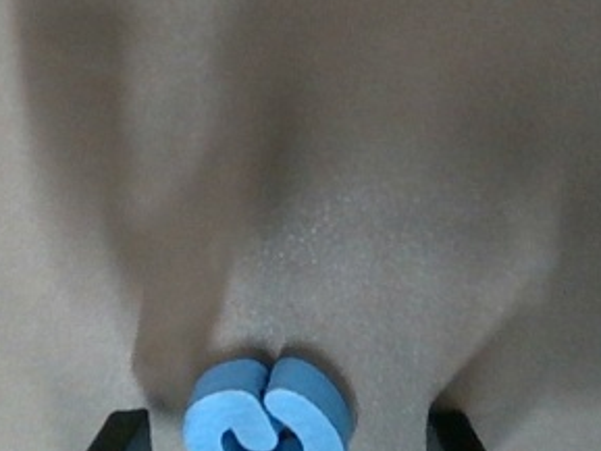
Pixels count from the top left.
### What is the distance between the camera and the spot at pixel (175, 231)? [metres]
That's 0.137 metres.

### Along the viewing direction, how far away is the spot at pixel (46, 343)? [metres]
The camera is 0.158 metres from the spot at pixel (46, 343).

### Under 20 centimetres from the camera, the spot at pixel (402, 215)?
Yes

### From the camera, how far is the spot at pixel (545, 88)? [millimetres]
About 110 millimetres.

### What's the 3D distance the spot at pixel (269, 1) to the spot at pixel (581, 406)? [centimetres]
Estimated: 8.8 centimetres.

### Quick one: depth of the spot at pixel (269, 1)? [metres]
Roughly 0.111 metres.

